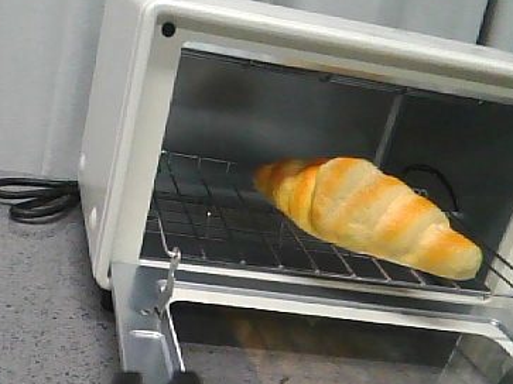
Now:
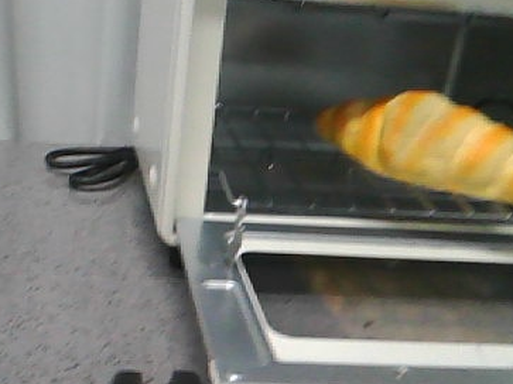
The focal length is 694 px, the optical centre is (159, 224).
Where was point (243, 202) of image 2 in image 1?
[177, 254]
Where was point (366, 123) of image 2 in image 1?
[300, 183]
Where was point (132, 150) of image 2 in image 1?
[75, 185]
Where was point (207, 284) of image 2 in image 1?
[135, 332]
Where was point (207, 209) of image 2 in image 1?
[142, 254]
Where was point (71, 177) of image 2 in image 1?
[12, 208]
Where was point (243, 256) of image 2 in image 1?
[173, 305]
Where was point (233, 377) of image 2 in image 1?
out of view
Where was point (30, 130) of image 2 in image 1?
out of view
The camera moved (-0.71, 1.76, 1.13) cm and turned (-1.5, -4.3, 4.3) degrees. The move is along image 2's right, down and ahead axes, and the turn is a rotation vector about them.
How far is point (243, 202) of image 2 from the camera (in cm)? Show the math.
In image 1: (177, 254)
Lens distortion: small
With the camera's turn undone = (177, 254) rotated by (1.5, 4.3, -4.3) degrees = (231, 233)
Disparity in y = 233 - 202 = 31 px
Pixels from centre = 233 - 224 = 9 px
Depth = (focal length × move down - pixels from centre × move ahead) / disparity = (694 × 1.76 - 9 × 1.13) / 31 = (1221.44 - 10.17) / 31 = 1211.27 / 31 = 39.1 cm
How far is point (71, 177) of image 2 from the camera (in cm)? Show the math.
In image 1: (12, 208)
Lens distortion: small
With the camera's turn undone = (12, 208) rotated by (1.5, 4.3, -4.3) degrees = (64, 199)
Disparity in y = 199 - 177 = 22 px
Pixels from centre = 199 - 224 = -25 px
Depth = (focal length × move down - pixels from centre × move ahead) / disparity = (694 × 1.76 - (-25) × 1.13) / 22 = (1221.44 - (-28.25)) / 22 = 1249.69 / 22 = 56.8 cm
